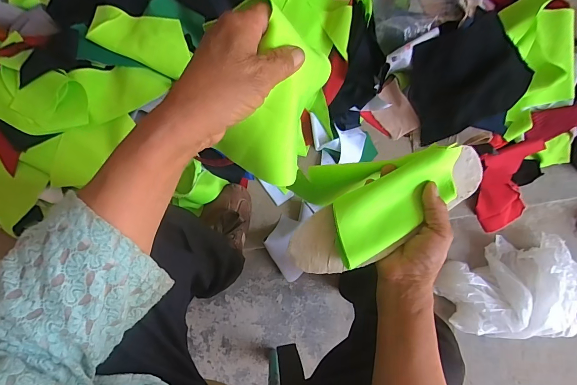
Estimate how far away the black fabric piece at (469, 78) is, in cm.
71.5
